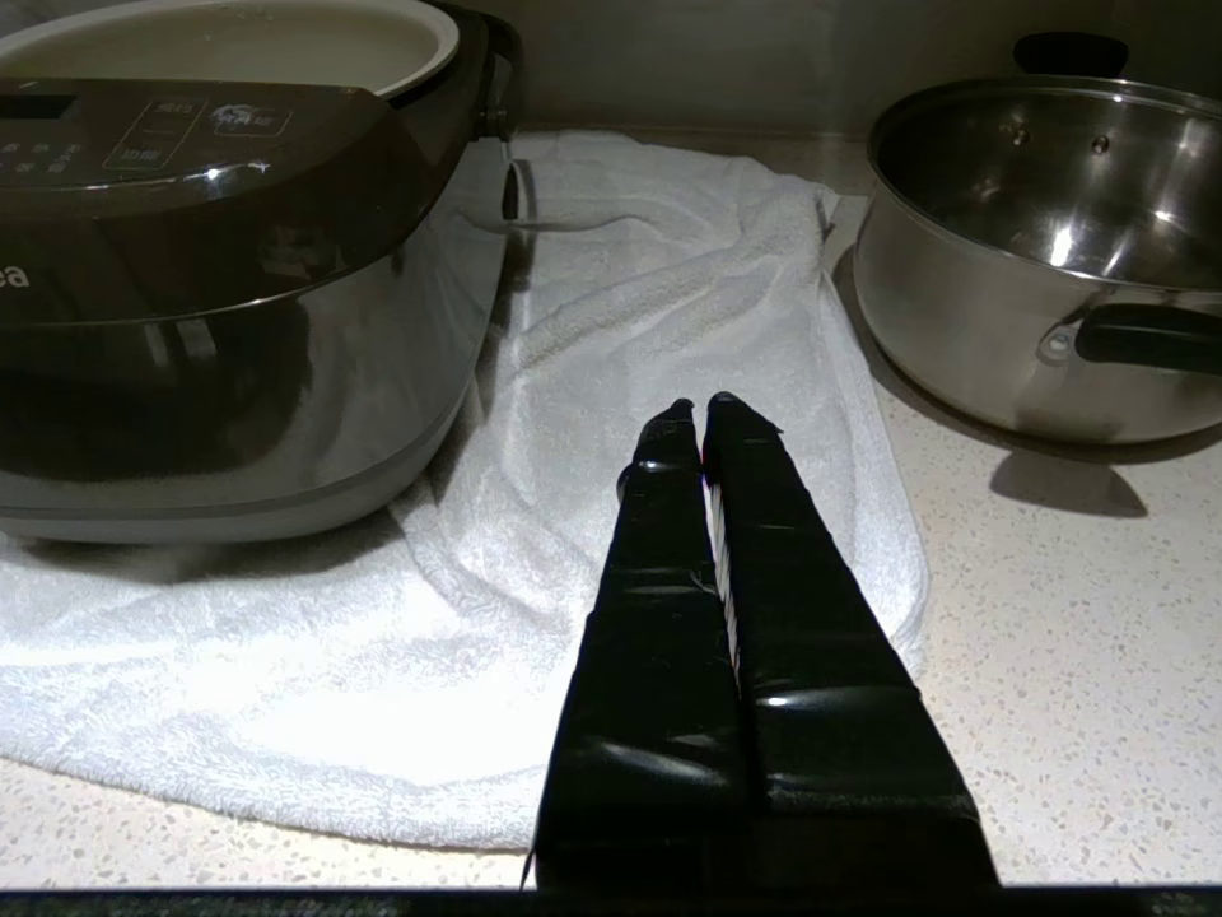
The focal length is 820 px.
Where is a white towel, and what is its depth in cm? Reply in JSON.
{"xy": [311, 683], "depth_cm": 34.3}
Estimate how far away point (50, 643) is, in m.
0.353
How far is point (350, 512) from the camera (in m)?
0.351
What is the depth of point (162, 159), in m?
0.257
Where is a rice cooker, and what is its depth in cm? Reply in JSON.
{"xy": [163, 269], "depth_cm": 25.9}
